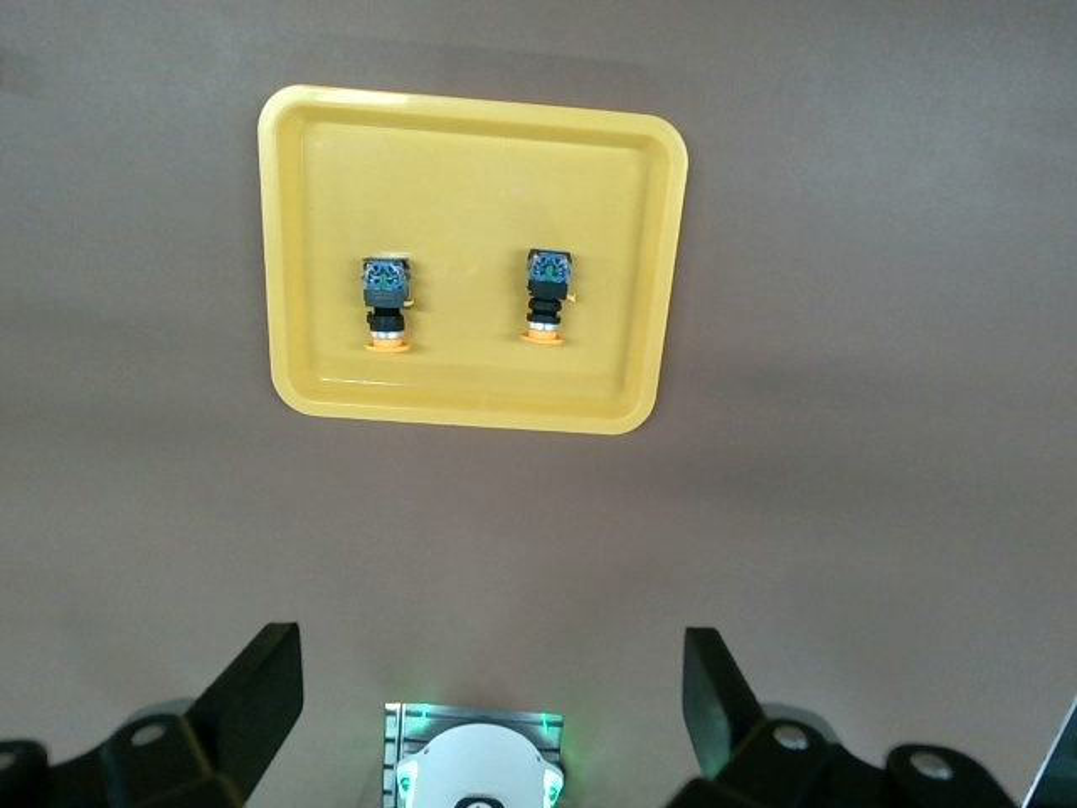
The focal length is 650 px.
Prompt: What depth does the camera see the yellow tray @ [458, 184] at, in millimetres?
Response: 540mm, roughly.

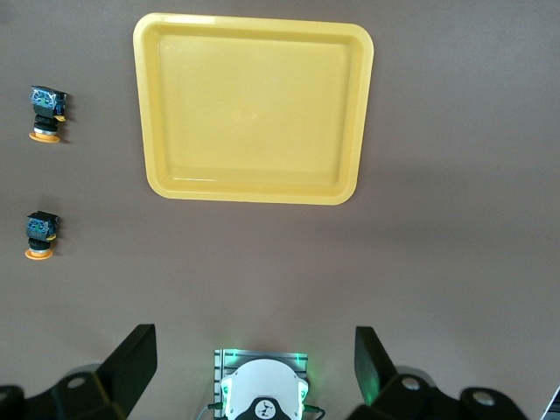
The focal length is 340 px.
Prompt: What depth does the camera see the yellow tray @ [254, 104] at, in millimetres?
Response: 522mm, roughly.

